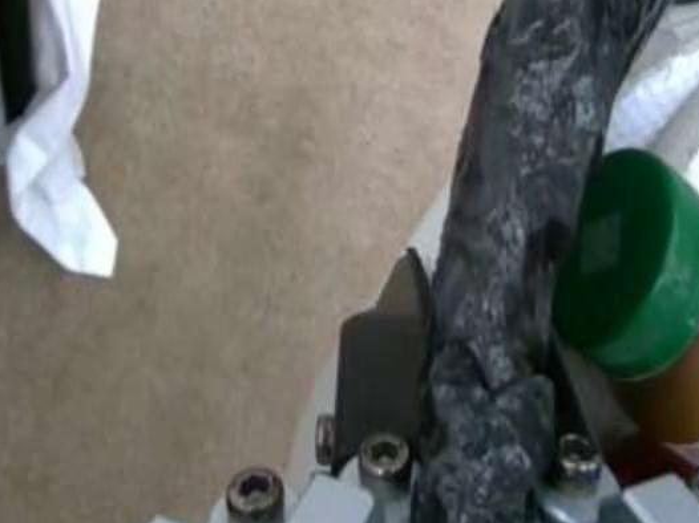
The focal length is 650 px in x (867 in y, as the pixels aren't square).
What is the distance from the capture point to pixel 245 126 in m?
0.598

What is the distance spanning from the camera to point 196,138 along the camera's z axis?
57.3 centimetres

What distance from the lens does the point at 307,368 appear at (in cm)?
52.5

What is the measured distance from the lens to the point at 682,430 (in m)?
0.161

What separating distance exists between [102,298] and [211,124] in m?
0.159

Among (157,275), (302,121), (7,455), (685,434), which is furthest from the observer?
(302,121)

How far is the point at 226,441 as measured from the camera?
1.564ft

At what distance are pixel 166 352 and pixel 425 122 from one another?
1.141 feet

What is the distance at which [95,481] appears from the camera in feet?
1.434

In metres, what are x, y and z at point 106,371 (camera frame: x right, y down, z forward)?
(-0.173, 0.059, 0.470)

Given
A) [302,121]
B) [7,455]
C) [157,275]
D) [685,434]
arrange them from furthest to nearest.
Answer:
[302,121]
[157,275]
[7,455]
[685,434]

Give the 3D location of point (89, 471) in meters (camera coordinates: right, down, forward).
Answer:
(-0.174, 0.106, 0.439)

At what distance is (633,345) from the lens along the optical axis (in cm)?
15.3

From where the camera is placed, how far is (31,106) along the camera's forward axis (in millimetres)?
455

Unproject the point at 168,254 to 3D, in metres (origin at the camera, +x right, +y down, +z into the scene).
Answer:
(-0.143, -0.004, 0.521)

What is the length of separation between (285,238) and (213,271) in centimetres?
6.9

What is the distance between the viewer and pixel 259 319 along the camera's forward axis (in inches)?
20.73

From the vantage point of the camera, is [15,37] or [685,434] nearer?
[685,434]

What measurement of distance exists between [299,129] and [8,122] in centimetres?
24.5

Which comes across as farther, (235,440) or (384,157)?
(384,157)

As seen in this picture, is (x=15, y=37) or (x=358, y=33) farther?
(x=358, y=33)

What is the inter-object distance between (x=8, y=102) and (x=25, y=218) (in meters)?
0.062

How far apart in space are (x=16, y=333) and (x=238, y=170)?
0.203m
